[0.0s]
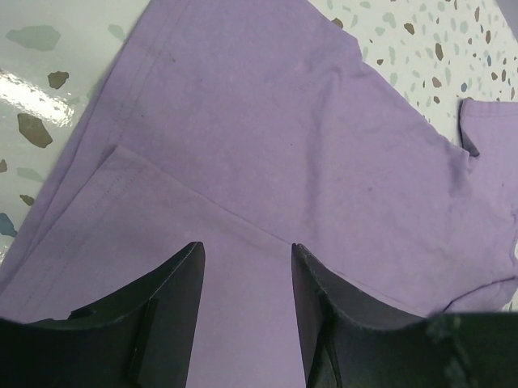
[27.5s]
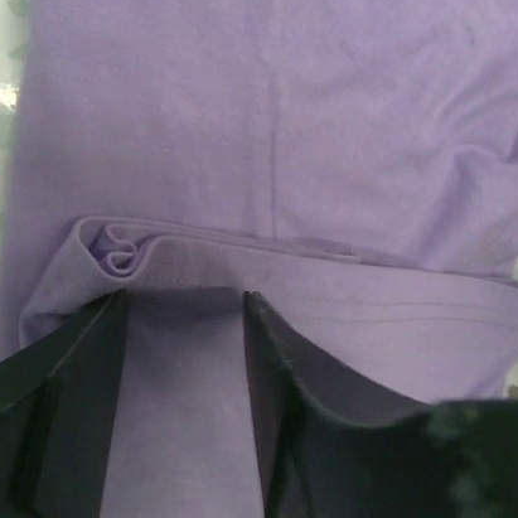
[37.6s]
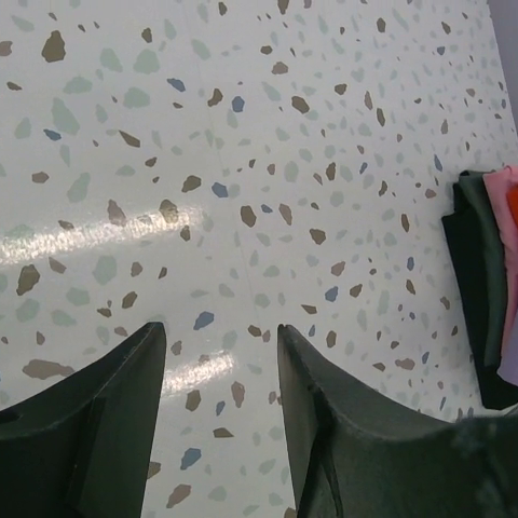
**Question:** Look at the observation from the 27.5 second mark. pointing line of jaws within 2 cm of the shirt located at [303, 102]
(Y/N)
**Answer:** N

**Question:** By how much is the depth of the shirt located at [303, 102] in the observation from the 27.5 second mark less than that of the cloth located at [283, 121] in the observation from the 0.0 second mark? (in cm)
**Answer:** 10.4

